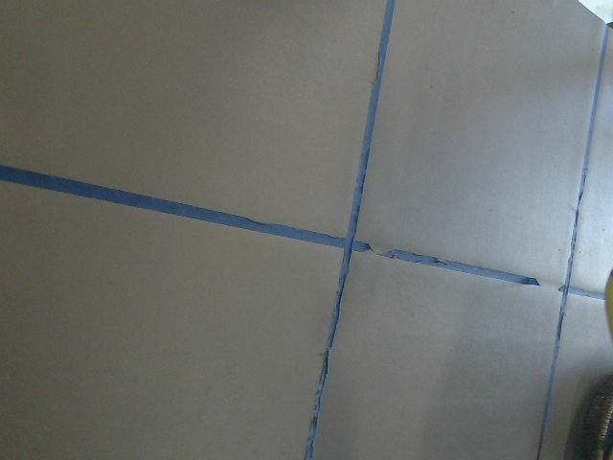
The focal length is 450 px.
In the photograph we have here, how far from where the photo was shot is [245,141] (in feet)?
1.24

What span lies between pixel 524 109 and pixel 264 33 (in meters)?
0.37

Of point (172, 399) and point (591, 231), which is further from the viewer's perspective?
point (591, 231)

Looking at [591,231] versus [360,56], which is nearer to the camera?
[360,56]

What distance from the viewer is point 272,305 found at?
15.70 inches

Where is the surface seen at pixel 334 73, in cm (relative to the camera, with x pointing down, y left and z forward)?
(-15.1, -2.6, 42.1)

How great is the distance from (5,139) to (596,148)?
0.74m

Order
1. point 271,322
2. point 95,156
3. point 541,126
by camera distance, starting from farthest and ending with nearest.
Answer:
point 541,126 → point 271,322 → point 95,156

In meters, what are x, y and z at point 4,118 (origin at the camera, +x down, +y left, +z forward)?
(-0.075, 0.199, 0.291)

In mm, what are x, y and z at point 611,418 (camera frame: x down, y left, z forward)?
(267, -437, 635)

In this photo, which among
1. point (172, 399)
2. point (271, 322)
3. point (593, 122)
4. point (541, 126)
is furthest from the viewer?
point (593, 122)

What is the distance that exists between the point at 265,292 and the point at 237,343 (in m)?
0.05

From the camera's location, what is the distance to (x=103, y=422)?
0.33 meters

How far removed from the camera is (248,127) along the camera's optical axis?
0.38 m

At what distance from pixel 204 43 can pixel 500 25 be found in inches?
14.96

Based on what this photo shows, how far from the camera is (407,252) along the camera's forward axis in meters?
0.48

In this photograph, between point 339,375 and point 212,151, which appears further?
point 339,375

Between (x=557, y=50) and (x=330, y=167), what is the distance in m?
0.41

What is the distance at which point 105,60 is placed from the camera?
0.32 metres

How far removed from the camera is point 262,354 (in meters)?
0.40

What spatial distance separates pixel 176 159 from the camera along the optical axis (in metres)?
0.35

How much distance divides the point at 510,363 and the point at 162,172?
19.59 inches

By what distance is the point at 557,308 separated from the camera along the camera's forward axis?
632 mm
